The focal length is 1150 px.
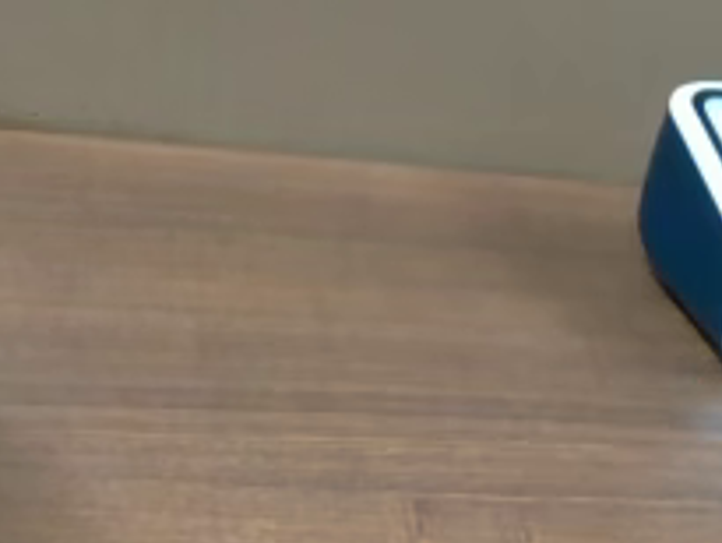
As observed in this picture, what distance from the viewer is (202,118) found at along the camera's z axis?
0.62 m

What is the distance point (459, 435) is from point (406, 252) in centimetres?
14.2

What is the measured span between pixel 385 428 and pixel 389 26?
0.26 metres

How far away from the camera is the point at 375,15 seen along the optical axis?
0.60 metres

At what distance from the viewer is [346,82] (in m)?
0.61

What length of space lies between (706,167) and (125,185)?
10.71 inches

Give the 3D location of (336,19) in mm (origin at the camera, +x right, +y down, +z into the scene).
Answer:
(-14, -130, 597)

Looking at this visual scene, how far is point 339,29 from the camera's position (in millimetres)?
600

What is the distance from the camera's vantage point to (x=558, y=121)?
63.6 centimetres

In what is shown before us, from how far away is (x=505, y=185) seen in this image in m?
0.63

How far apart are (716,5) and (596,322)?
0.20 metres

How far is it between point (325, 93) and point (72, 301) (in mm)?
211

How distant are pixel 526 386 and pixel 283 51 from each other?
0.24 meters

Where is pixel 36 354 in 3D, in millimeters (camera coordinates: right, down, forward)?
(-124, 32, 427)

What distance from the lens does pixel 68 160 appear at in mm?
580

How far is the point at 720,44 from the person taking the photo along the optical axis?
62.2 cm

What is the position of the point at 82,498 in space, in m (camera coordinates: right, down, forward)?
(-0.090, 0.073, 0.362)

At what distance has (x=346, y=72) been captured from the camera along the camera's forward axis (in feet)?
2.01
